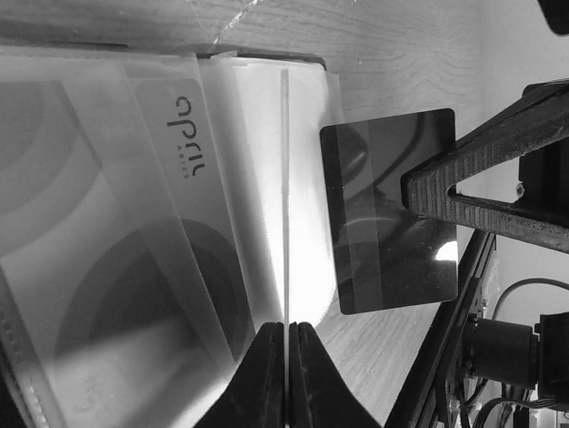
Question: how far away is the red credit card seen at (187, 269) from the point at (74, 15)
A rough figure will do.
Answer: 64 mm.

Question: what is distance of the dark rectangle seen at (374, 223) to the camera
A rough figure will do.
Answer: 152 mm.

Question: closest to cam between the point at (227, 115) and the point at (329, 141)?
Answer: The point at (227, 115).

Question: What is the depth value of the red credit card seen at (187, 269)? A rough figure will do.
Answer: 90 mm.

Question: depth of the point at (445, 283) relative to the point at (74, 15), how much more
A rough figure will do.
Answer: 81 mm.

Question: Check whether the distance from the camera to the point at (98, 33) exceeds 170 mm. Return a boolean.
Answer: False

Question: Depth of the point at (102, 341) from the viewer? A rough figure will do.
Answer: 72 mm.

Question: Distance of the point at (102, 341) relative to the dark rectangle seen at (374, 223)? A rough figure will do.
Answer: 112 mm.

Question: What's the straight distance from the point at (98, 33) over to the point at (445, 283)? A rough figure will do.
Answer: 159 mm.

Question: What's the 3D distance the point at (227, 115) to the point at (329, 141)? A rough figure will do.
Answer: 52 mm.

